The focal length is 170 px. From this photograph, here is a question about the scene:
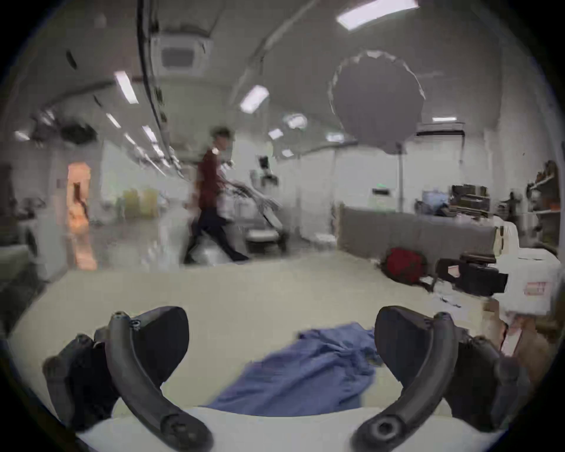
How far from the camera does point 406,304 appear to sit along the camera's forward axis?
20.66 inches

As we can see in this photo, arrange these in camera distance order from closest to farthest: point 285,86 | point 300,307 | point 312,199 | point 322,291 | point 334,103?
1. point 300,307
2. point 322,291
3. point 334,103
4. point 312,199
5. point 285,86

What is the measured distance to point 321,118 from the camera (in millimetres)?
6747

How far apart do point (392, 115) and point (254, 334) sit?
1553mm

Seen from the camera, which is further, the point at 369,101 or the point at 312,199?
the point at 312,199

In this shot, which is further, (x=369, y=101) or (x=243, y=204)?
(x=243, y=204)

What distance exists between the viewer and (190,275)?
0.76 metres

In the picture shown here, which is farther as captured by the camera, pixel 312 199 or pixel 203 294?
pixel 312 199

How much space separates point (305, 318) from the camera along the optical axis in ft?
1.67

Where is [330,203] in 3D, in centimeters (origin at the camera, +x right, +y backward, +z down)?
(81.7, -277.7, -39.1)

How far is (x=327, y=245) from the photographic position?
1.79m

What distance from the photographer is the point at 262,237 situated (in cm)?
250.9

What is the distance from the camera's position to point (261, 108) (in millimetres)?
5358

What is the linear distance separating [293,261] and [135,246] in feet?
11.17

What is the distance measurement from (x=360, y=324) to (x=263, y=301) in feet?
1.21

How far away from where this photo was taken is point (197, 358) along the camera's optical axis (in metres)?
0.30

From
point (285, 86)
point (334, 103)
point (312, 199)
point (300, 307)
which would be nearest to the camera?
point (300, 307)

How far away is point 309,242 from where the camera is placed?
3341 millimetres

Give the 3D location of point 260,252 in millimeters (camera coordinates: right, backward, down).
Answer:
(-340, -2548, 393)

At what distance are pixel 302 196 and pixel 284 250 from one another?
4.312 feet

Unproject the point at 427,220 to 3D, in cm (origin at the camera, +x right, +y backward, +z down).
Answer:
(79.4, -69.3, -3.5)

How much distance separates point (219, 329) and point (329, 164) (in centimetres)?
287.5

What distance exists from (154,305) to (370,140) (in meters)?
1.75
